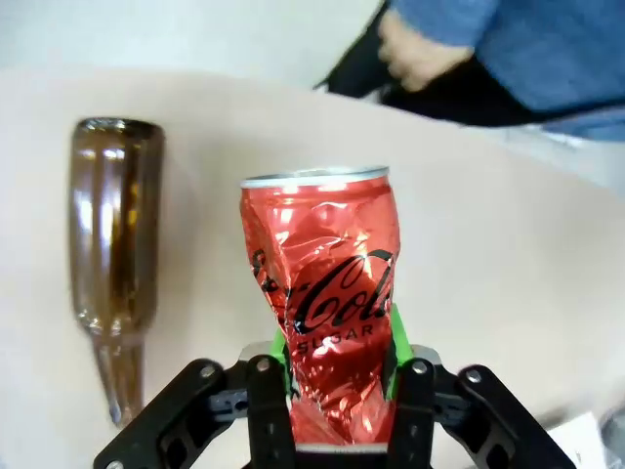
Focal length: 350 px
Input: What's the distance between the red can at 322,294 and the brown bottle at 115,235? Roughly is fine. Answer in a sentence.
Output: Measured point to point, the red can at 322,294 and the brown bottle at 115,235 are 120mm apart.
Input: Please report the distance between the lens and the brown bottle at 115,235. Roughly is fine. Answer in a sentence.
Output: The brown bottle at 115,235 appears at a camera distance of 161mm.
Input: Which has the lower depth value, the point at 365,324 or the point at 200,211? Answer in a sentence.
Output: Looking at the point at 365,324 and the point at 200,211, the camera sits closer to the point at 365,324.
